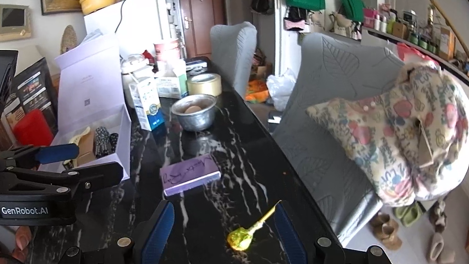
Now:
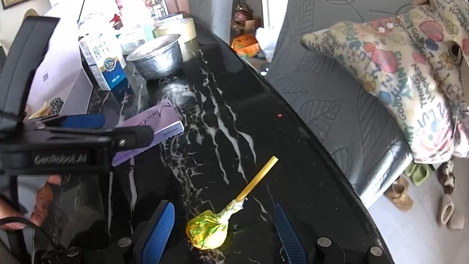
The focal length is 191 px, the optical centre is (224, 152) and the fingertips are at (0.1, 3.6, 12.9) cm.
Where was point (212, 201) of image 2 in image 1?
[241, 223]
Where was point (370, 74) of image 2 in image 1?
[350, 145]
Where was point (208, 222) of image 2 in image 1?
[242, 233]
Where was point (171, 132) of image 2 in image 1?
[212, 178]
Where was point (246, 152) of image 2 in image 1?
[262, 196]
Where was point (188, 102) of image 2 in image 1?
[221, 156]
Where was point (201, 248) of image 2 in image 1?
[235, 249]
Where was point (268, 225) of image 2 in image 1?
[274, 239]
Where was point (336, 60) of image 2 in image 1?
[329, 131]
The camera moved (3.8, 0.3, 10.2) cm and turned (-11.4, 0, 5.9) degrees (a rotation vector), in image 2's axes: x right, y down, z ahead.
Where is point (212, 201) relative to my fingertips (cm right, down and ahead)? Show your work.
Match in image 1: (241, 223)
Lens distortion: too large to triangulate
Estimated depth ≈ 15.1 cm
Right of the camera = (x − centre x) × depth ÷ focal length = (212 − 224) × 15.1 ÷ 191 = -0.9 cm
Down from the camera = (y − centre y) × depth ÷ focal length = (201 − 152) × 15.1 ÷ 191 = 3.9 cm
Offset = (right, down, depth) − fingertips = (-0.9, 3.9, 15.1) − (0.1, 3.6, 12.9) = (-1.0, 0.3, 2.2) cm
Between the fingers? no
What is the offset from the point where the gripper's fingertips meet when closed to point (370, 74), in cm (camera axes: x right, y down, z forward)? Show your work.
Match in image 1: (350, 145)
Lens distortion: too large to triangulate
Estimated depth ≈ 15.9 cm
Right of the camera ≈ 16.9 cm
Down from the camera ≈ -9.0 cm
Offset = (right, down, depth) − fingertips = (16.9, -9.0, 15.9) − (0.1, 3.6, 12.9) = (16.8, -12.6, 3.0) cm
Between the fingers? no
